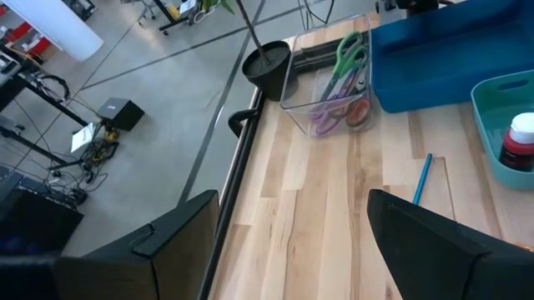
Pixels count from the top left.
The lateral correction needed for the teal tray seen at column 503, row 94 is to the right.
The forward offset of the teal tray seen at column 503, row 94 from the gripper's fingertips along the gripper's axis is 295 millimeters.
